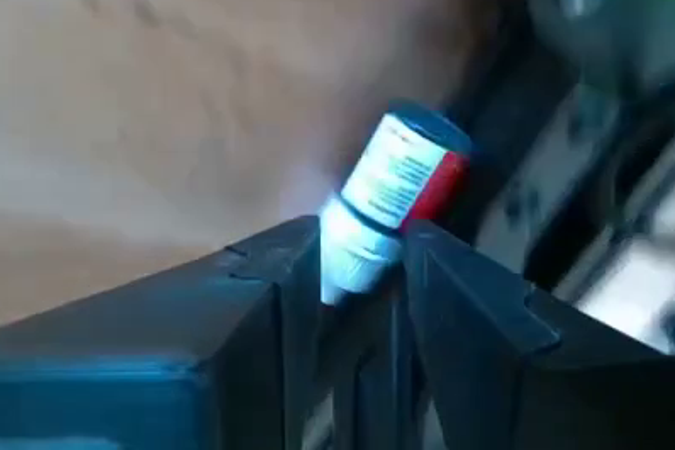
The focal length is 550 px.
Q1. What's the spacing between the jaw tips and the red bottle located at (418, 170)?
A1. 17 mm

